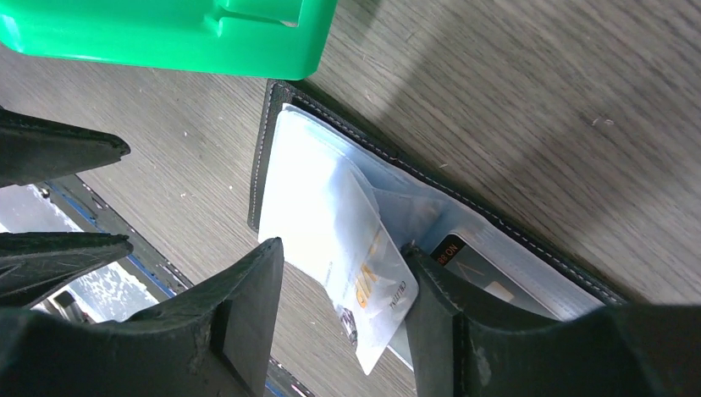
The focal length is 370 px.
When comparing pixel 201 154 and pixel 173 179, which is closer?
pixel 201 154

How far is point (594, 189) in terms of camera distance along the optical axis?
0.107 meters

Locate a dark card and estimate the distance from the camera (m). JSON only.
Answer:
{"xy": [454, 250], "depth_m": 0.136}

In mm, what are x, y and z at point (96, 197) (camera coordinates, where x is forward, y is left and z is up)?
(333, 234, 1)

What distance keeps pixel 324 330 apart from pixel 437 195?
15.2cm

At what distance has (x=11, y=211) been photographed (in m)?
0.561

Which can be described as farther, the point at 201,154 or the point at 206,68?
the point at 201,154

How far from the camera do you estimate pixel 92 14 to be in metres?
0.076

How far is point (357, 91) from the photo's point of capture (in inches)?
5.15

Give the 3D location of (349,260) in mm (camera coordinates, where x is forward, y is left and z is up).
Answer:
(148, 0, -25)

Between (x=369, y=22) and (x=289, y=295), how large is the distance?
182mm

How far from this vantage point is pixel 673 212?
0.327 ft

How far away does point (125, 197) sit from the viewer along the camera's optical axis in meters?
0.298

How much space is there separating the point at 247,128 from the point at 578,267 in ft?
0.478

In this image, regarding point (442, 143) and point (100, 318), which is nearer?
point (442, 143)

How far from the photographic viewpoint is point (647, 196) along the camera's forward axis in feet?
0.333

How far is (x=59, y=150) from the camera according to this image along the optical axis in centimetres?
16.5

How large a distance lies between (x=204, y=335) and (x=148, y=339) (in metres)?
0.020
